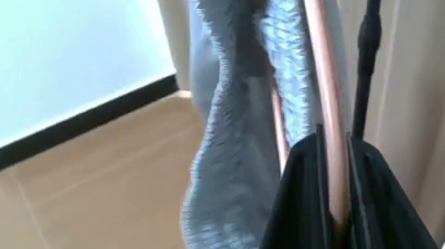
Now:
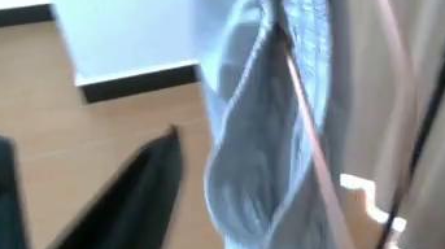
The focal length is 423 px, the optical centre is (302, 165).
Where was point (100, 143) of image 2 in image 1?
[22, 211]
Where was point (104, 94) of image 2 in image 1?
[11, 157]
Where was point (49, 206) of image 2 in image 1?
out of view
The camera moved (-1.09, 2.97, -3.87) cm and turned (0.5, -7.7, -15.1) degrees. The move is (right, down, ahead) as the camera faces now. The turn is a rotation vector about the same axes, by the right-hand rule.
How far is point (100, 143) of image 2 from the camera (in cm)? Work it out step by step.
Match in image 1: (22, 211)
Lens distortion: small
With the camera's turn undone = (22, 211) rotated by (-0.5, 7.7, 15.1) degrees = (94, 149)
Parallax in x = 94 - 100 = -6 px, too small to triangulate
Estimated depth: about 165.9 cm
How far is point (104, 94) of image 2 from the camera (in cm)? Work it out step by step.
Match in image 1: (11, 157)
Lens distortion: small
With the camera's turn undone = (11, 157) rotated by (-0.5, 7.7, 15.1) degrees = (98, 98)
Parallax in x = 98 - 104 = -6 px, too small to triangulate
Estimated depth: about 184.8 cm
